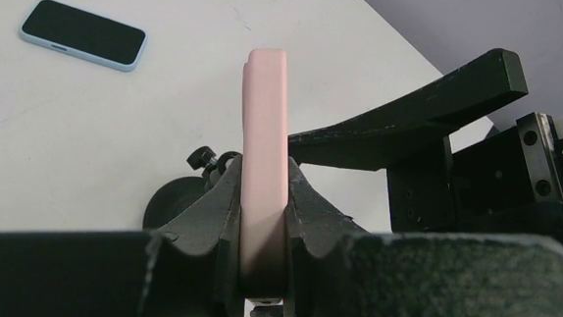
Depth estimate for the phone near (56,26), please. Round it. Answer in a sentence.
Answer:
Its depth is about 0.50 meters.
What does the phone near (56,26) measure lengthwise? Round it. Answer in a sentence.
Answer:
It's about 0.15 meters long.
